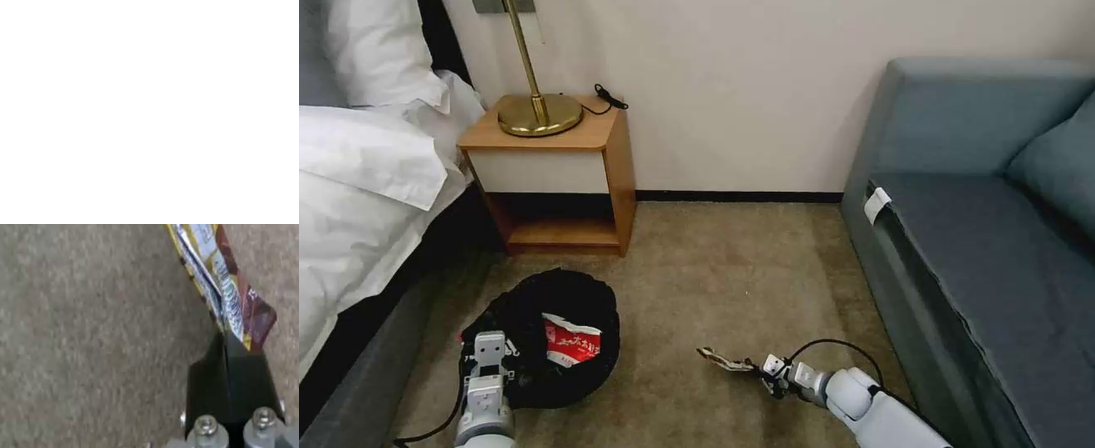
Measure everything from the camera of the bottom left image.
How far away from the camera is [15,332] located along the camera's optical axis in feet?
0.513

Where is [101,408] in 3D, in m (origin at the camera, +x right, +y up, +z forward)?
(-0.021, -0.025, 0.152)

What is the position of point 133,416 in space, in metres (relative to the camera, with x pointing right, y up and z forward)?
(-0.007, -0.028, 0.152)

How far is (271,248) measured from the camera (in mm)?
180

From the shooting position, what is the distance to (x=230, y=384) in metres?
0.101

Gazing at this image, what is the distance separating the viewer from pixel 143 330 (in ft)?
0.531

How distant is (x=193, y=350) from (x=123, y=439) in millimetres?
48

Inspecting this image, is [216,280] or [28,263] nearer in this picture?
[216,280]

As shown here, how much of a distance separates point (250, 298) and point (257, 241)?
7.1 centimetres

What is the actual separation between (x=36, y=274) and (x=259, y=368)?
0.115 m

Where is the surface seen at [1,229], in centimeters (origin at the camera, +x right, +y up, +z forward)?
(-7.4, 4.1, 16.7)

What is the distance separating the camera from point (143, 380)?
0.513 feet

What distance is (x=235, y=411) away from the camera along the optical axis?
0.091 m

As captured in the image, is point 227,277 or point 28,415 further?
point 28,415

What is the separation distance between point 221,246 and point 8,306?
0.342ft

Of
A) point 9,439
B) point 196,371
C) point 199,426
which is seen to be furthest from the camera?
point 9,439

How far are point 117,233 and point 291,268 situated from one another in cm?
10.7

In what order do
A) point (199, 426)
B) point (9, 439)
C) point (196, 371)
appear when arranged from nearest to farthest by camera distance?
point (199, 426) → point (196, 371) → point (9, 439)

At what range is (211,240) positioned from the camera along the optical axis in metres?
0.110

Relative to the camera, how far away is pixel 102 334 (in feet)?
0.524

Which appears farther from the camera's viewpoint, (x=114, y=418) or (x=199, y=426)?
(x=114, y=418)

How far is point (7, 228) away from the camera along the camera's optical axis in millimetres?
167

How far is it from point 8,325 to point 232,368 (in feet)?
0.350
